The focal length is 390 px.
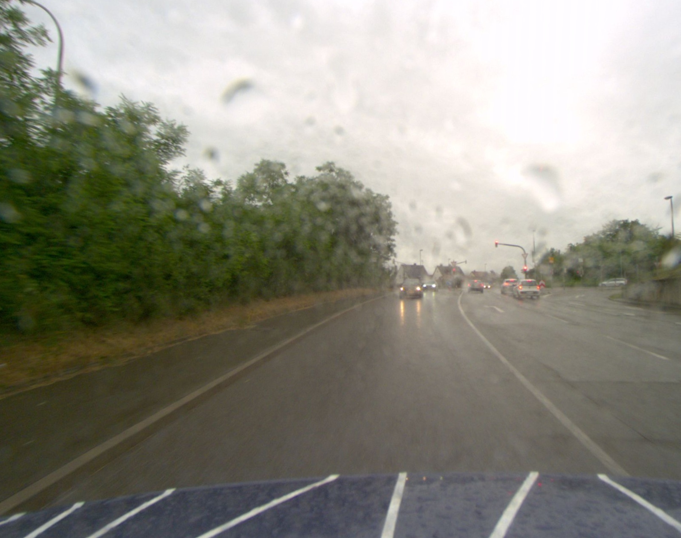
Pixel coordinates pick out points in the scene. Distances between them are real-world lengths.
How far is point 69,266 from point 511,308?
17.5 meters

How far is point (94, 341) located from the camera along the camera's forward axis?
8.10 m

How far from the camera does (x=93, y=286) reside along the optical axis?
8106 mm

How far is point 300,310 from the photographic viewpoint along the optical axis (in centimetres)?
1824

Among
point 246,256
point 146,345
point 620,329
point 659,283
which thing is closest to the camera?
point 146,345

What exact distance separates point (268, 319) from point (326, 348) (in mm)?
5629

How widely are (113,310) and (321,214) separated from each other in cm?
1538

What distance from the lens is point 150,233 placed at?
9762mm

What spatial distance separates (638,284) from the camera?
2048 cm

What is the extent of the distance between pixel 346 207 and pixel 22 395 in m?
29.2

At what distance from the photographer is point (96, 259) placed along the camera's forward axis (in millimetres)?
7637

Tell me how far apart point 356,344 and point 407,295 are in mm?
21310

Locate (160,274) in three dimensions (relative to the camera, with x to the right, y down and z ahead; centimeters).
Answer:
(-391, 14, 959)

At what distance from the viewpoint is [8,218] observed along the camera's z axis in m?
6.87

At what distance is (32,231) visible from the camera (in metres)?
7.30

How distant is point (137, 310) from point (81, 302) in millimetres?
1407

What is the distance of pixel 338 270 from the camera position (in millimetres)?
29573

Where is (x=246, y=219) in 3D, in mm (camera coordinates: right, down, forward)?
(-3318, -1821, 15291)

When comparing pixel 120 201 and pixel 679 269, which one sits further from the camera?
pixel 679 269

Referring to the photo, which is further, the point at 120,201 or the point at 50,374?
the point at 120,201

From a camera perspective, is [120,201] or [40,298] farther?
[120,201]

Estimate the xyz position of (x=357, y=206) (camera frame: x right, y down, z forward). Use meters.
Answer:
(1.62, -4.95, 31.52)

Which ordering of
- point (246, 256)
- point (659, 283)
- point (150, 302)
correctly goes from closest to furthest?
point (150, 302)
point (246, 256)
point (659, 283)
